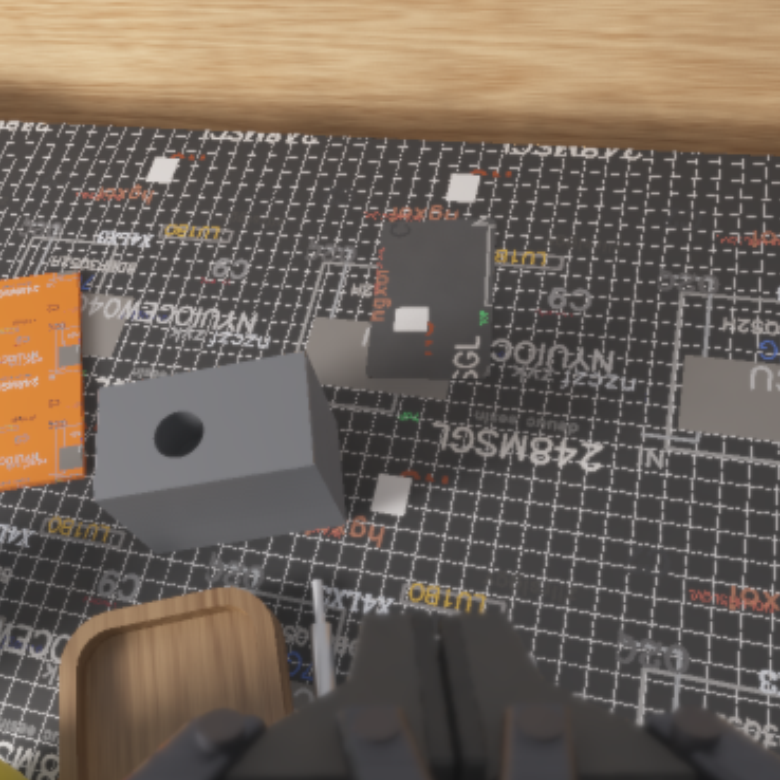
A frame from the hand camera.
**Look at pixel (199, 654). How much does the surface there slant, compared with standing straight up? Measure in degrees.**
90 deg

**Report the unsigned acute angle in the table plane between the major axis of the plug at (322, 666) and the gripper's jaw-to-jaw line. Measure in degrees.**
85 deg

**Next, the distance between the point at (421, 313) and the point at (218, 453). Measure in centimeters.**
12.9 centimetres

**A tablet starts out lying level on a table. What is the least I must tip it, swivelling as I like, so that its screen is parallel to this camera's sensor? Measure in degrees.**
30 deg

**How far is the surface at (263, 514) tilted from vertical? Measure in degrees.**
0 deg

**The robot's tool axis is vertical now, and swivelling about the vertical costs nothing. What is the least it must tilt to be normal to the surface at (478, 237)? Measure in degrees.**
0 deg

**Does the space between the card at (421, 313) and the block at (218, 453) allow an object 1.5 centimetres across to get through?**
yes

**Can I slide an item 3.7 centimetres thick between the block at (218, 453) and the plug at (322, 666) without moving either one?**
no

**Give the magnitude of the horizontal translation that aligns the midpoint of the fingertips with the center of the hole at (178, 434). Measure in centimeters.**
15.5 centimetres

